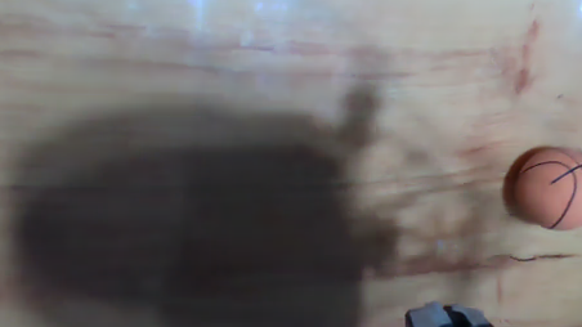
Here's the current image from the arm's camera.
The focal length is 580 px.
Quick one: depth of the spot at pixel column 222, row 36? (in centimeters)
Its depth is about 38 centimeters.

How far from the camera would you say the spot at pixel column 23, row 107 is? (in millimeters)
Approximately 377 millimeters.

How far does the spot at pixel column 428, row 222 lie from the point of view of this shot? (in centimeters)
The depth is 43 centimeters.

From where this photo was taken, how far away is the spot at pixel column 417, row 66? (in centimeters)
It's 40 centimeters away.

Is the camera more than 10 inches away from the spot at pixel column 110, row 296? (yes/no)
yes

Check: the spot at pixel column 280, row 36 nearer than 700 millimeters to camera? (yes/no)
yes

